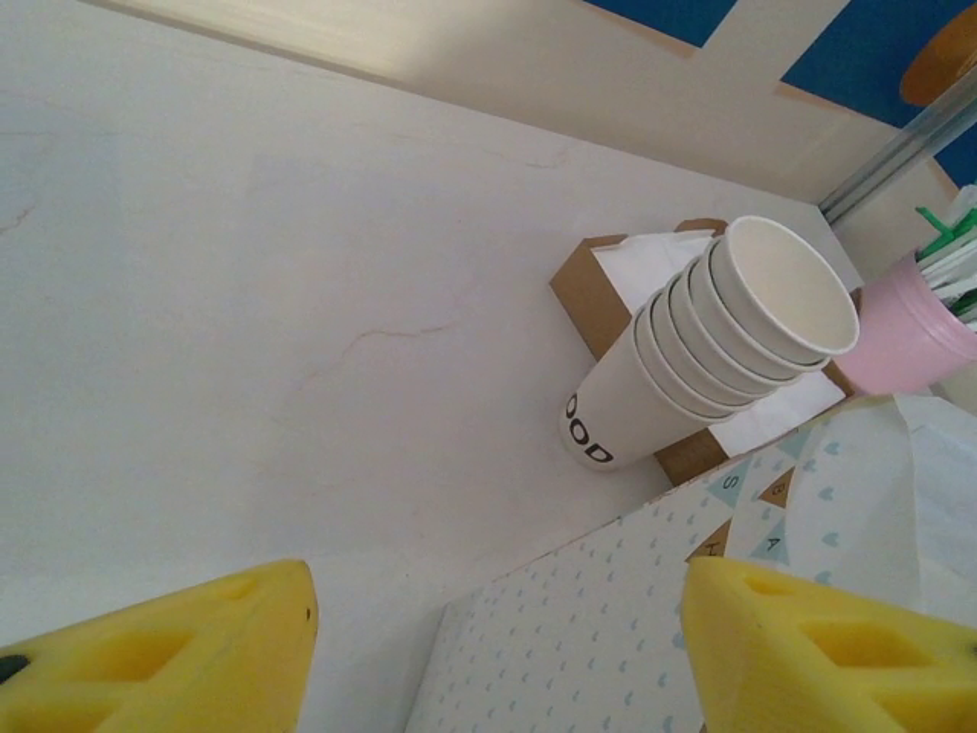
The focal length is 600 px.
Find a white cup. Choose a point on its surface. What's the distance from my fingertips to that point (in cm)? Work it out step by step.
Where the fingertips would meet: at (499, 589), depth ≈ 9.4 cm
White cup: at (779, 286), depth ≈ 31.2 cm
Forward = object depth − fingertip depth = 31.2 − 9.4 = 21.8 cm
Right of the fingertips ≈ 15.0 cm
Down from the fingertips ≈ -7.6 cm
Distance = √(forward² + right² + down²) = √(21.8² + 15.0² + (-7.6)²) = 27.5 cm
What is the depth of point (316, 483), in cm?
34.2
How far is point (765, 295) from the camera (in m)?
0.305
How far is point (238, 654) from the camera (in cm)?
6.8
